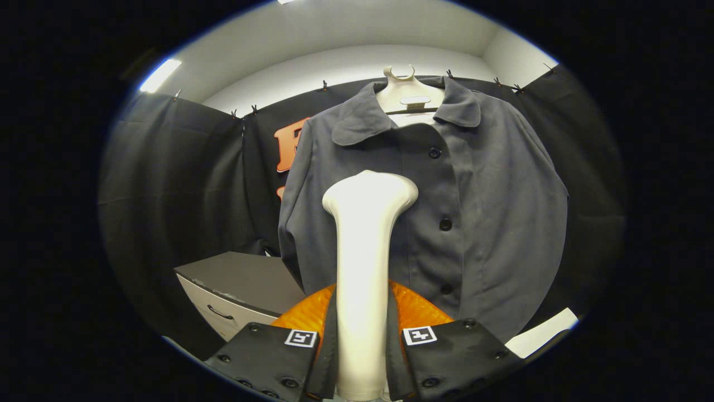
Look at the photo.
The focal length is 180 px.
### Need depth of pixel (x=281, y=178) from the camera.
39.6 inches

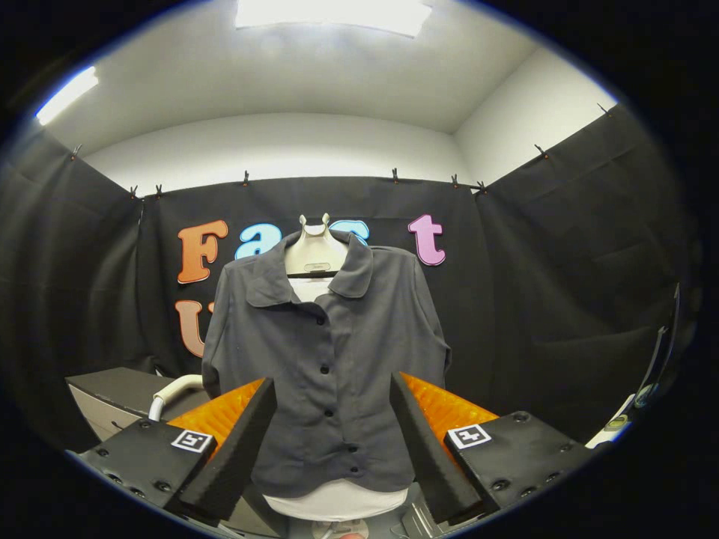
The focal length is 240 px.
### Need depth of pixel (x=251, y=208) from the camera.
43.5 inches

